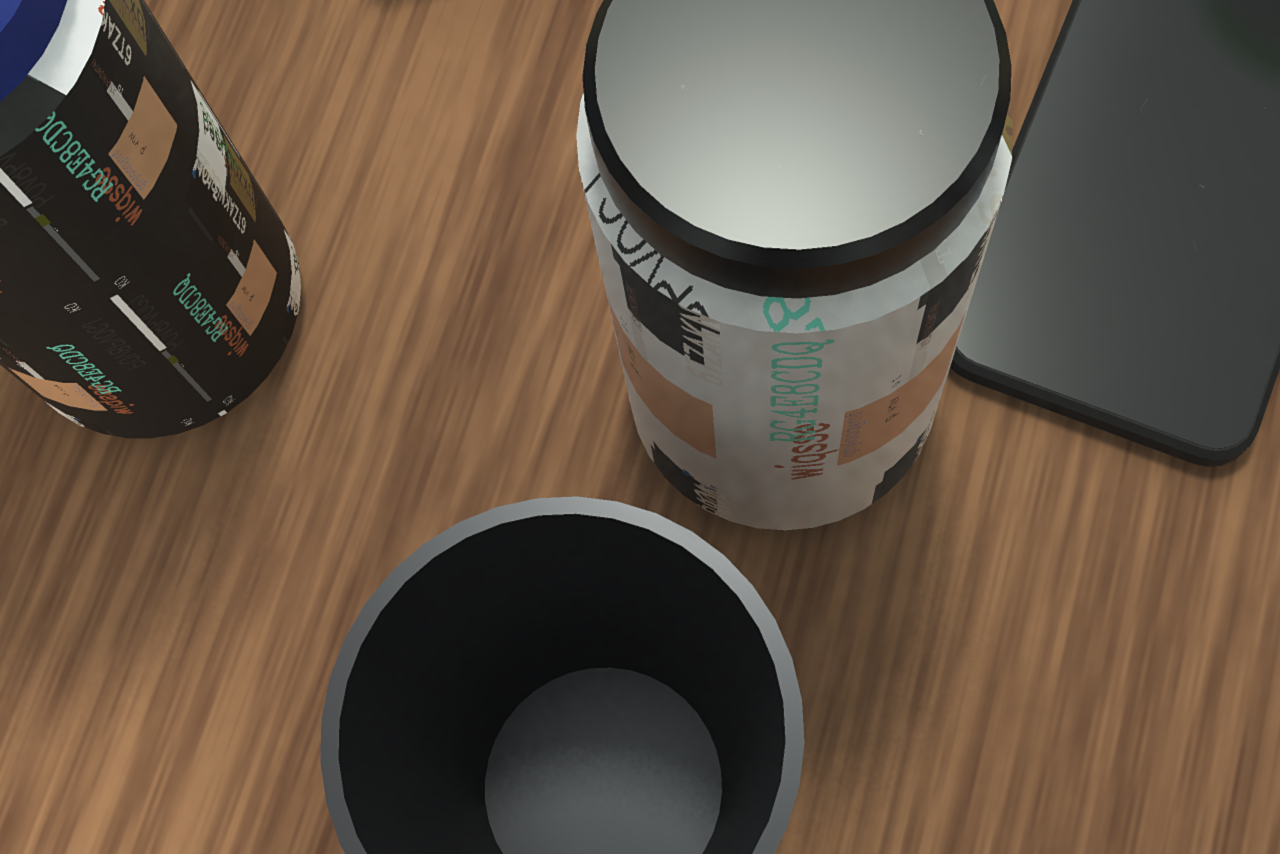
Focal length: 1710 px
camera to the jar at (791, 233) distance pls Answer: The depth at the jar at (791, 233) is 9.3 in.
Say the depth of point (374, 575). Answer: Seen from the camera, point (374, 575) lies at a depth of 14.7 in.
How far away does point (999, 274) sit from the point where this was shot? Answer: Point (999, 274) is at a depth of 14.8 in.
Could you estimate how far point (250, 225) is from the camera? Answer: In this image, the depth of point (250, 225) is roughly 13.8 in.
Which one is closer to the lens, point (827, 303) or point (800, 805), in this image? Answer: Out of point (827, 303) and point (800, 805), closest to the camera is point (827, 303).
I'd like the distance from the camera to point (1168, 223). Answer: The distance from the camera to point (1168, 223) is 14.9 in.
How far does point (370, 348) lie from the point of view of this shot? Answer: The camera is separated from point (370, 348) by 15.3 in.
